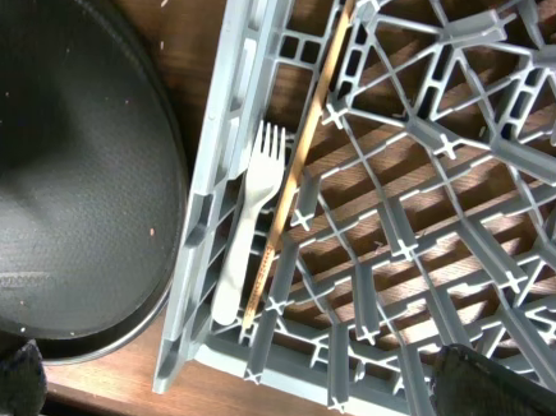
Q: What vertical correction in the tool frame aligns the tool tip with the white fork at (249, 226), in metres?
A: 0.058m down
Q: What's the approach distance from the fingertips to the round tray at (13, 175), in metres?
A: 0.260m
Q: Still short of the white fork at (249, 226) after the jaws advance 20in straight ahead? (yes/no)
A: no
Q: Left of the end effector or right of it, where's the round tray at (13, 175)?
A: left
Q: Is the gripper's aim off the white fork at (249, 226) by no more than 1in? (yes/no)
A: no
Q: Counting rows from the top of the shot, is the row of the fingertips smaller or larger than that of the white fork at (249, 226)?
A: larger
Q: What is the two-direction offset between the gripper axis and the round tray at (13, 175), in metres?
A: 0.194m to the left, then 0.046m down
